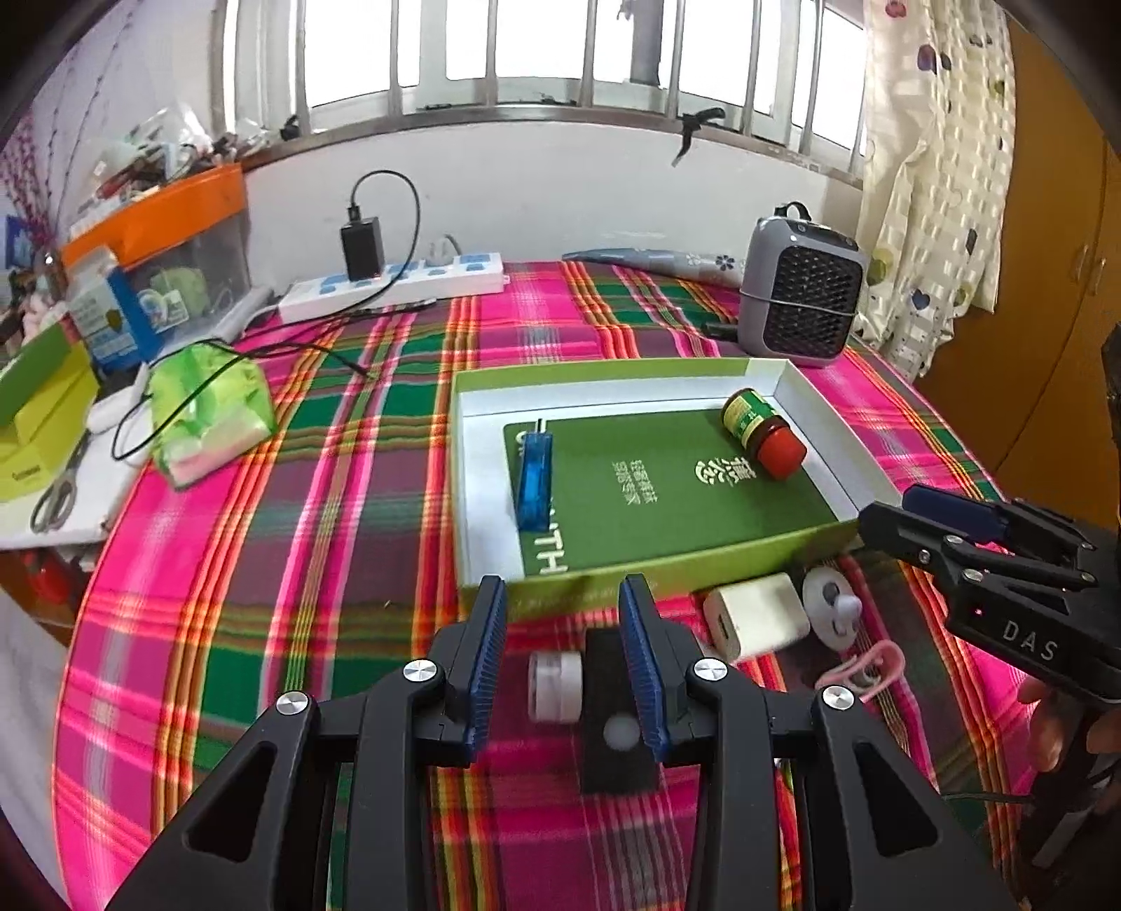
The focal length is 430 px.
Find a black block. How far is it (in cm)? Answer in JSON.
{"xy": [620, 735], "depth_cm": 12.6}
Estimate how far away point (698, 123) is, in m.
0.478
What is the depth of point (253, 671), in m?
0.146
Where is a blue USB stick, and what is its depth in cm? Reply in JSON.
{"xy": [534, 479], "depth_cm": 20.4}
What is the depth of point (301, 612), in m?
0.171
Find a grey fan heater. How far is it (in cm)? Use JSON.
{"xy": [801, 290], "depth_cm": 28.9}
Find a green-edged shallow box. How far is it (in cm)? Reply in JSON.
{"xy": [631, 368], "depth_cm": 26.6}
